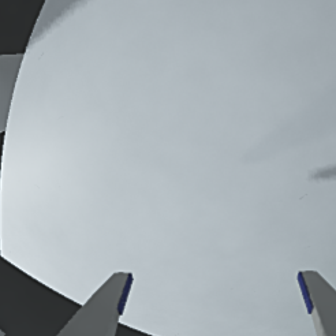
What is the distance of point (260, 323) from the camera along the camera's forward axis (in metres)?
0.207

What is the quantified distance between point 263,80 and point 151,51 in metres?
0.066

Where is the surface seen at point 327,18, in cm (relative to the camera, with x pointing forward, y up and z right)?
(10.7, 9.0, 8.7)

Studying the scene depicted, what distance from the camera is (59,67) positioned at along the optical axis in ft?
0.486

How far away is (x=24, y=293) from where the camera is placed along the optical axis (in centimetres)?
153.7

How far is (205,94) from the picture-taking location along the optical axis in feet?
0.457

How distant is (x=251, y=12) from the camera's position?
116 millimetres

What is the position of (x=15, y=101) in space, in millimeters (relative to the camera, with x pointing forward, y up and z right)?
(163, 50, -116)

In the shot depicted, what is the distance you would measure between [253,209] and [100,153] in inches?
4.31

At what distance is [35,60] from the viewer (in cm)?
14.9

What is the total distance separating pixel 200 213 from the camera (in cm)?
16.9

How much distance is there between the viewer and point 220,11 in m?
0.120

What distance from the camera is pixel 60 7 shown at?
13.3 centimetres

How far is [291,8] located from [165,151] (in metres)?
0.115

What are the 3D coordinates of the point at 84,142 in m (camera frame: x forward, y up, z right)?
(0.165, 0.017, -0.057)
